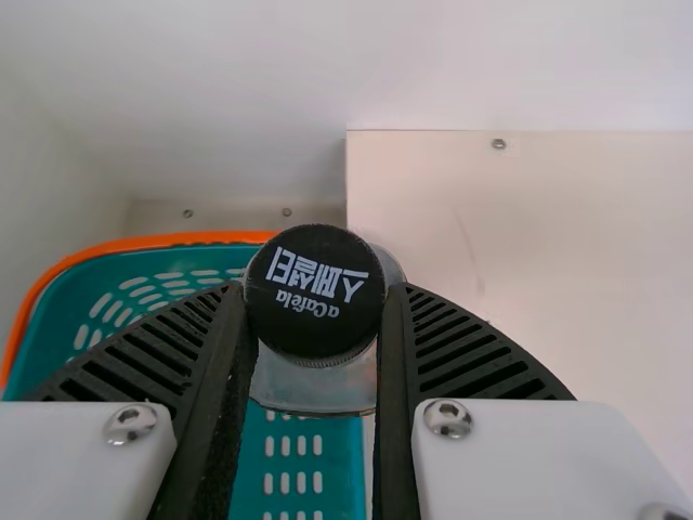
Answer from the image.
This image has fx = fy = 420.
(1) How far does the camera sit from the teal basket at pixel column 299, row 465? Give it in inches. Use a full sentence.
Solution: The teal basket at pixel column 299, row 465 lies at roughly 18.4 in from the camera.
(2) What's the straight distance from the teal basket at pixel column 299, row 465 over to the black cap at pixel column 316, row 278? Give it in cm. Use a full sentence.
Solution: Measured in 3D, the distance from the teal basket at pixel column 299, row 465 to the black cap at pixel column 316, row 278 is 42.1 cm.
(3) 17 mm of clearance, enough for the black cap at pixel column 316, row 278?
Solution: No
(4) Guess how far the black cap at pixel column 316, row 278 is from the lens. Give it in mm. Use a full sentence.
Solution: Looking through the camera, the black cap at pixel column 316, row 278 is about 116 mm away.
